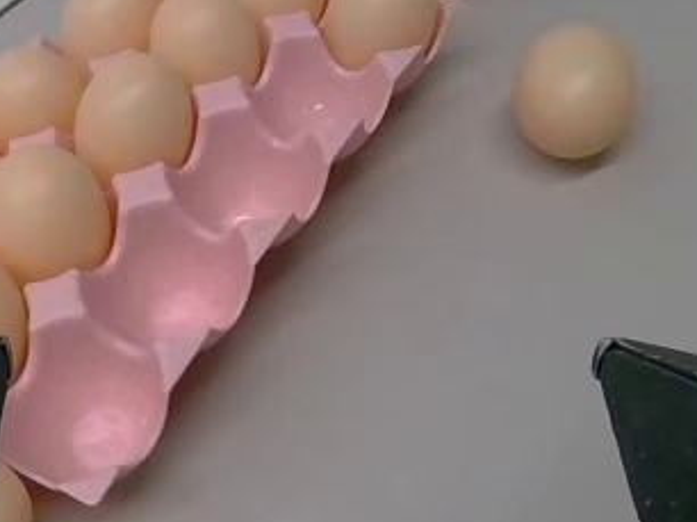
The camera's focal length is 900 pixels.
Set the gripper width for the near-corner egg at <135, 112>: how wide is it (cm)? 3.8 centimetres.
How far is the near-corner egg at <135, 112> to the egg carton at <119, 329> (cm)? 7.0 centimetres.
